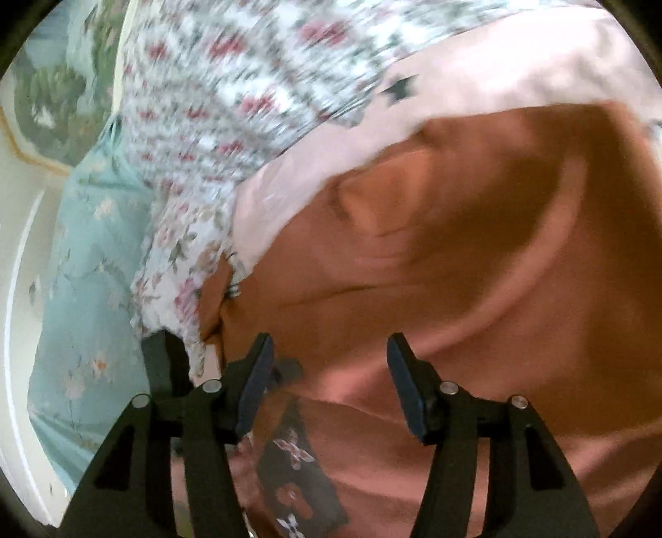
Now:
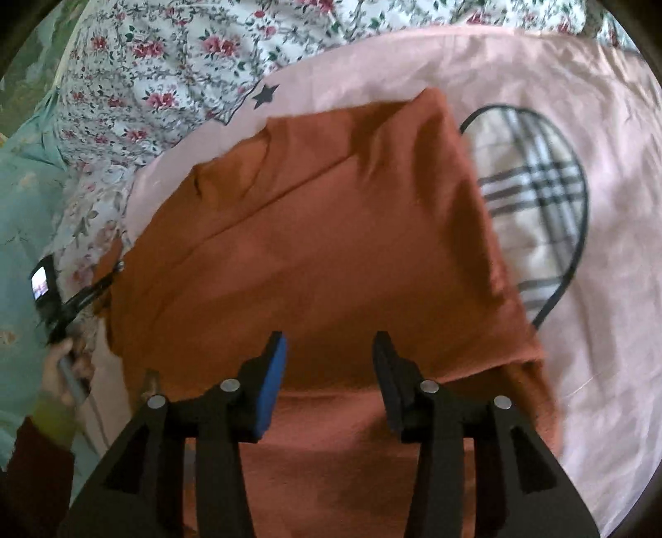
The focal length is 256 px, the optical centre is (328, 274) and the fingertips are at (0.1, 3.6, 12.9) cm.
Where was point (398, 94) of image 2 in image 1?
[571, 96]
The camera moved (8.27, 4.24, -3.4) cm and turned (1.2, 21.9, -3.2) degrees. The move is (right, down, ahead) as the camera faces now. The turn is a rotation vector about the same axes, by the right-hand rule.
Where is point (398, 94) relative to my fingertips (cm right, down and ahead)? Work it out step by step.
Same point in image 1: (571, 96)
Lens distortion: too large to triangulate
Depth by eye ~ 19.5 cm
Right of the camera ~ 6.8 cm
Down from the camera ~ -17.2 cm
Offset = (right, down, depth) - fingertips = (6.8, -17.2, 19.5) - (0.1, 3.6, 12.9) = (6.7, -20.8, 6.6) cm
If I closed now, would that point be between the fingertips? no
